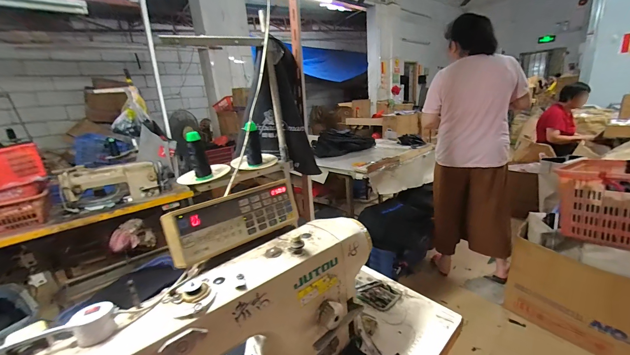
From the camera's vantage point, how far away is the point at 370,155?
7.243 ft

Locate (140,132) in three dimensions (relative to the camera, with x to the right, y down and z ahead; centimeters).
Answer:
(-107.2, -27.4, 163.5)

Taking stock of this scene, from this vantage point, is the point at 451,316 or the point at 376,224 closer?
the point at 451,316

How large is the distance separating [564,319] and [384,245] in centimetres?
84.4

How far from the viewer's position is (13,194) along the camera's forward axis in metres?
1.153

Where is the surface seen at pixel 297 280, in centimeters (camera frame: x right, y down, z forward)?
(-2.7, 15.6, 40.3)

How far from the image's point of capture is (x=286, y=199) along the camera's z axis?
0.506 metres

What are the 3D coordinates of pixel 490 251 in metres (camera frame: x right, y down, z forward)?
(1.054, 0.442, 1.594)

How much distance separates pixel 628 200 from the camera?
37.89 inches

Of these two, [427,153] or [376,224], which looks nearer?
[376,224]

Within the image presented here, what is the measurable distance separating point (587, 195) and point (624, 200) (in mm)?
102

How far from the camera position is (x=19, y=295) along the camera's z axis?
4.878ft

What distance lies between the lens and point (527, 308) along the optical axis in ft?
4.323

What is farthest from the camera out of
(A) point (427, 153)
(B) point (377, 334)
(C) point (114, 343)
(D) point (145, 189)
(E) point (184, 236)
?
(A) point (427, 153)

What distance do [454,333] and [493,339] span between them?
101.2 cm

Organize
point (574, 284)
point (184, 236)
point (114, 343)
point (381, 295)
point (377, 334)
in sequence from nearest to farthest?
point (114, 343)
point (184, 236)
point (377, 334)
point (381, 295)
point (574, 284)

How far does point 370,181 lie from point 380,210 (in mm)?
284

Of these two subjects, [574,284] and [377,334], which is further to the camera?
[574,284]

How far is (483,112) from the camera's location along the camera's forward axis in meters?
1.343

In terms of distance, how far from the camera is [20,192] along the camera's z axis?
1170 mm

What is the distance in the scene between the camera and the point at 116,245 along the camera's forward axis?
1394 mm

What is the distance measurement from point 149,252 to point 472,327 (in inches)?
75.42

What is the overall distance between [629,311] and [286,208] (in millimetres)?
1457
